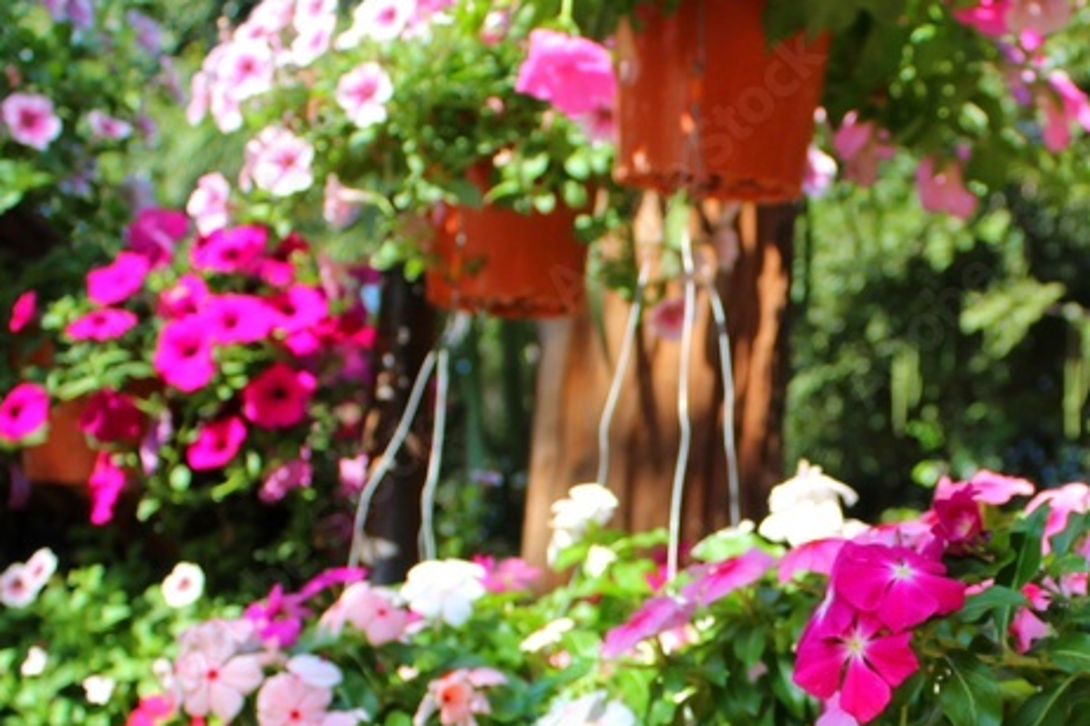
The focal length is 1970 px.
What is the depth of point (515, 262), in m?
2.068
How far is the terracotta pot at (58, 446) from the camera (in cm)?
224.6
